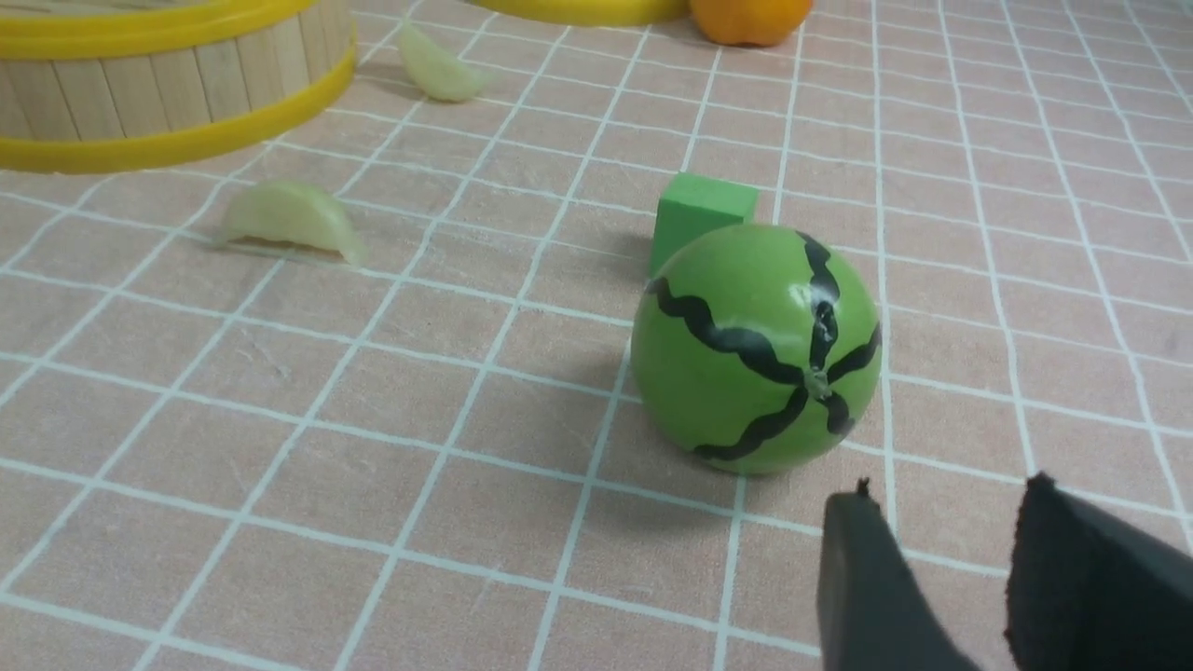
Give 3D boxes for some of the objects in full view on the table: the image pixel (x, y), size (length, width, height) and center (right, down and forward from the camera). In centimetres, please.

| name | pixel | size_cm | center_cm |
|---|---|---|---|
| green toy watermelon | [756, 349] | [6.9, 4.6, 7.6] | [4.5, 1.4, 25.4] |

